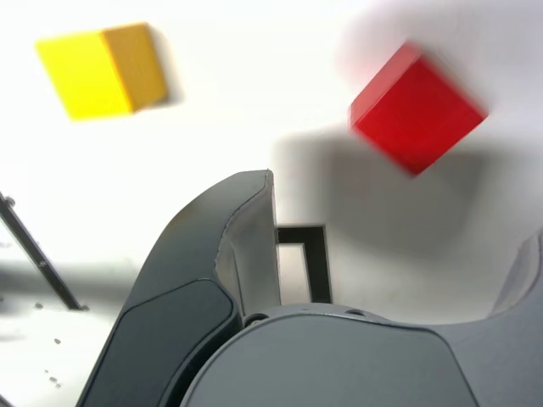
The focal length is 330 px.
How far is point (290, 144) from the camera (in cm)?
20.2
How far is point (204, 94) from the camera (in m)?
0.195
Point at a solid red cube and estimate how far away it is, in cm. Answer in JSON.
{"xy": [410, 110], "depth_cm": 13.8}
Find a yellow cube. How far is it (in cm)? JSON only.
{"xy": [104, 72], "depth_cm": 15.7}
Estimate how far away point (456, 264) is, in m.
0.225
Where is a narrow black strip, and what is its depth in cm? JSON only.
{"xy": [308, 235], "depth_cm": 23.7}
